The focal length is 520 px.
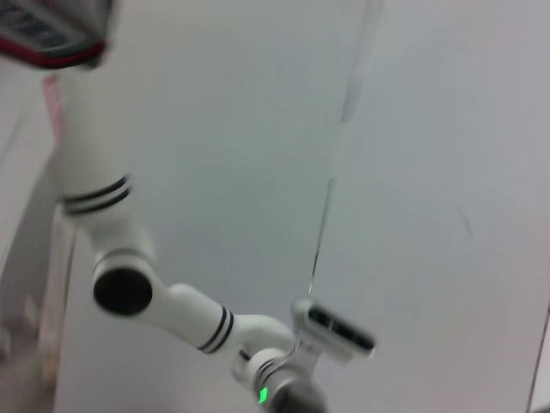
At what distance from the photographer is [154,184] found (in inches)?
32.62

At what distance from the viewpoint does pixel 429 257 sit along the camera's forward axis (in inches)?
33.56

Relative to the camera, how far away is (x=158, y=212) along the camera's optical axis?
32.89 inches

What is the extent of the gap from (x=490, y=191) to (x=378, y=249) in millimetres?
199

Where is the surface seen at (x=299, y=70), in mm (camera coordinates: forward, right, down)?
(804, 29, -212)

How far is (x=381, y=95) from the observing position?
81.2 centimetres

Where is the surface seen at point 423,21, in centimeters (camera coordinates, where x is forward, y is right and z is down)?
(79.8, 21.6, -28.2)

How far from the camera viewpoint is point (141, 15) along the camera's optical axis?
31.10 inches

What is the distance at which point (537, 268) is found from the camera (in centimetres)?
85.8

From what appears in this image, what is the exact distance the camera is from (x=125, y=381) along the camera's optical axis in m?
0.88

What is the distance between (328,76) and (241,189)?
0.22m

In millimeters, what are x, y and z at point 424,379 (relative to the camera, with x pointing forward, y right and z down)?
(885, 243, 290)

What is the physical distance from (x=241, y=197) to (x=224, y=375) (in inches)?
11.99

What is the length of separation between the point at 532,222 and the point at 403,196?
0.696 feet

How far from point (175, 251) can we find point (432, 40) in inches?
20.49

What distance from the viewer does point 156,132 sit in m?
0.82

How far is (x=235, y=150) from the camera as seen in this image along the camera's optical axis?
0.82m

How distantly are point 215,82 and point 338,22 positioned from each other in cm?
20.7
